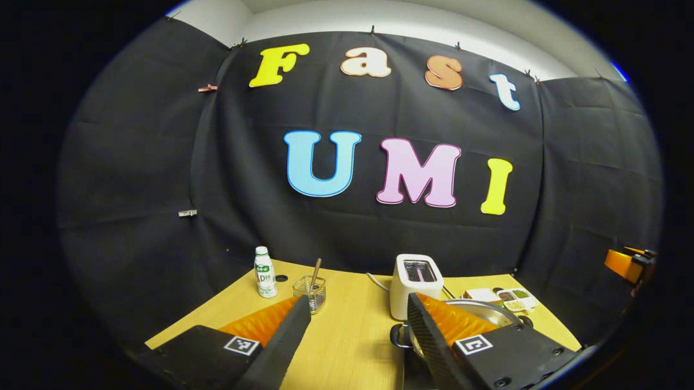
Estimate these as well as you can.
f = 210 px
The estimated depth of the table near (346, 353) from the camera is 34.9 cm.
In this image, the depth of the spot at pixel (199, 283) is roughly 77.6 cm.
In this image, the depth of the spot at pixel (255, 149) is roughly 90.9 cm.
Measured from the camera, the spot at pixel (211, 217) is 88.8 cm away.
The estimated distance from the spot at pixel (199, 283) to the table near (346, 353) is 89.7 cm.
The spot at pixel (186, 177) lies at a distance from the spot at pixel (259, 341) of about 111.8 cm.
From the look of it, the spot at pixel (218, 239) is 90.5 cm from the camera.
In this image, the depth of the spot at pixel (259, 341) is roughly 7.3 cm.
